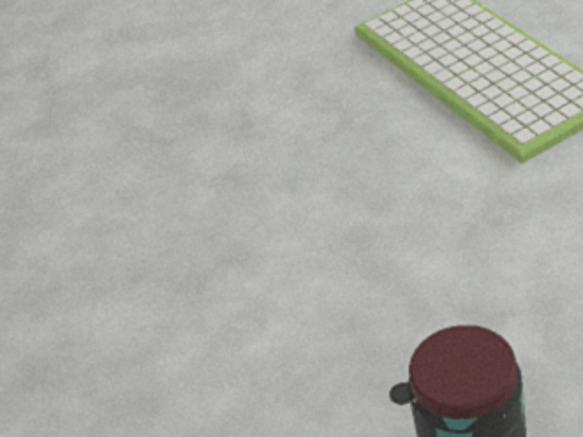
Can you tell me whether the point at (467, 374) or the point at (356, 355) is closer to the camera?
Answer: The closer one is the point at (467, 374).
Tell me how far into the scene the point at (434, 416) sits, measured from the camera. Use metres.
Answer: I'd estimate 0.684 m.
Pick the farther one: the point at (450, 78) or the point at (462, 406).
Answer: I think the point at (450, 78).
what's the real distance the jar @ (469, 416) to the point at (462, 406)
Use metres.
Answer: Approximately 0.011 m.
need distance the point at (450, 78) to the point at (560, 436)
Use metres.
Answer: About 0.448 m.
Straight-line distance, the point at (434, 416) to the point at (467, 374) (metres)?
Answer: Estimated: 0.035 m.
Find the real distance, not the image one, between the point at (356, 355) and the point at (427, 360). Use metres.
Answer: Estimated: 0.186 m.
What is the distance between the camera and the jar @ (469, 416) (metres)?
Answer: Looks like 0.671 m.
